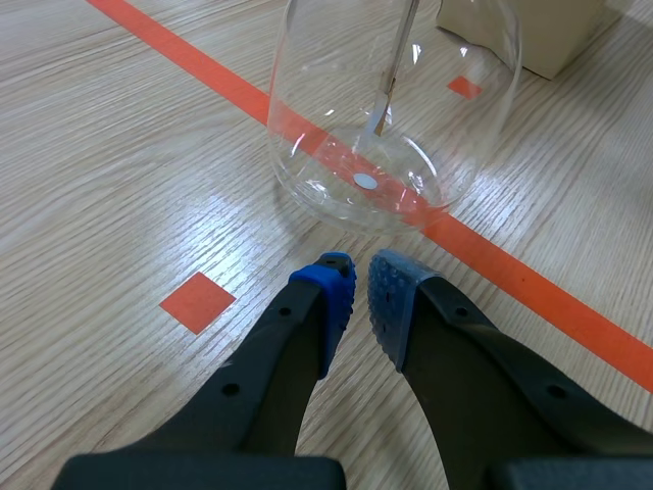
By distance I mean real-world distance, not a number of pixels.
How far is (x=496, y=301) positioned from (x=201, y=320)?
0.12 m

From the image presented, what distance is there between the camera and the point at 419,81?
25.6 centimetres

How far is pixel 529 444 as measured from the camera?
64 mm

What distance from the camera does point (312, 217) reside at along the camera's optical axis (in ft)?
0.59

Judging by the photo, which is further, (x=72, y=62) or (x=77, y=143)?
(x=72, y=62)

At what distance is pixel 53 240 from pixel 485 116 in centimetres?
23.5

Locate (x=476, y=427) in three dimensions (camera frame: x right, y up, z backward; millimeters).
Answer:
(29, -35, -79)

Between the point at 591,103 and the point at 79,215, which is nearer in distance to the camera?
the point at 79,215

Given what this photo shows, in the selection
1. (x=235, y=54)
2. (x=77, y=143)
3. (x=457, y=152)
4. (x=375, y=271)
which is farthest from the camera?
(x=235, y=54)

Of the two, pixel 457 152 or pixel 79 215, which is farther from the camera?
pixel 457 152

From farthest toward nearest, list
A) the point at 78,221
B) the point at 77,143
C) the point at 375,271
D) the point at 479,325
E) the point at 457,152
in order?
the point at 457,152 → the point at 77,143 → the point at 78,221 → the point at 375,271 → the point at 479,325

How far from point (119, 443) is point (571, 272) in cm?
19.1

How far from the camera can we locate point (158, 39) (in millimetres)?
246

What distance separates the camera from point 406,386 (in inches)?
5.61

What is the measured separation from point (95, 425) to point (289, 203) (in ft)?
0.37

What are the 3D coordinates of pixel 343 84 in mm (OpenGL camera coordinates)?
(8, 103, -243)

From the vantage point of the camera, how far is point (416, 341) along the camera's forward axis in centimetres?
10.4

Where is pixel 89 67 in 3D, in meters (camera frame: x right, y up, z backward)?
(-0.135, 0.104, -0.223)

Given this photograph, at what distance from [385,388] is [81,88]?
21.6cm

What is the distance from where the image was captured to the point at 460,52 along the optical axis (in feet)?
0.93

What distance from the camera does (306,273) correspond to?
10.8 cm

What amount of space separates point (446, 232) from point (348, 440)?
10.2cm

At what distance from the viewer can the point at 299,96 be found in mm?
231
